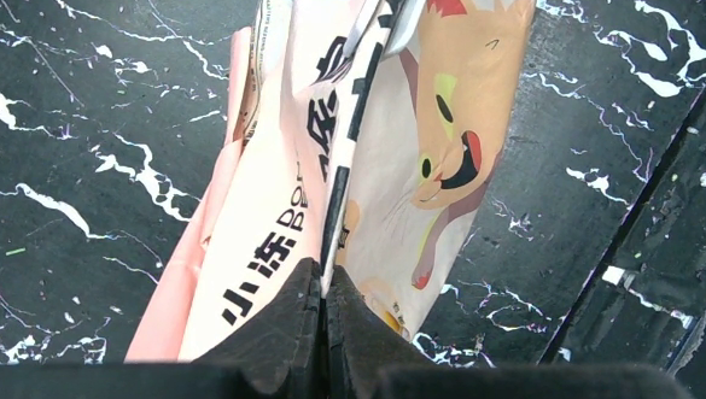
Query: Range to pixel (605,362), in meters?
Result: Roughly 0.31 m from the viewpoint.
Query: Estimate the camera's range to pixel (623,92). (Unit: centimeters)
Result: Looks like 30 cm.
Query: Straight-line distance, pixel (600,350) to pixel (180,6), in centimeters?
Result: Around 31 cm.
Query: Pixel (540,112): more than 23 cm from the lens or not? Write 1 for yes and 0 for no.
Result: 1
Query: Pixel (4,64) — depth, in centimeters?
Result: I'd say 28 cm.
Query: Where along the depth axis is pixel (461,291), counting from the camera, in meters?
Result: The camera is 0.30 m from pixel (461,291).
